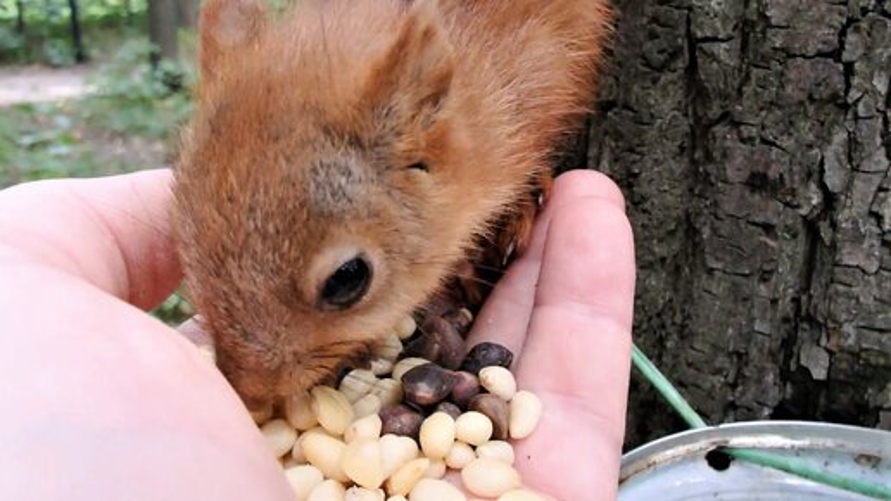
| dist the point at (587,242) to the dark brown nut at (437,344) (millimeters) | 40 |
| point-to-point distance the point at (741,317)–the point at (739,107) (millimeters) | 49 |
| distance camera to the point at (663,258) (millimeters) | 377 |
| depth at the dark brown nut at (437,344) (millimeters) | 345 |
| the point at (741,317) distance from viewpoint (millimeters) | 370 |
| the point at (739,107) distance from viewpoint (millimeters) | 354 |
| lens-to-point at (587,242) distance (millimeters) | 331 |
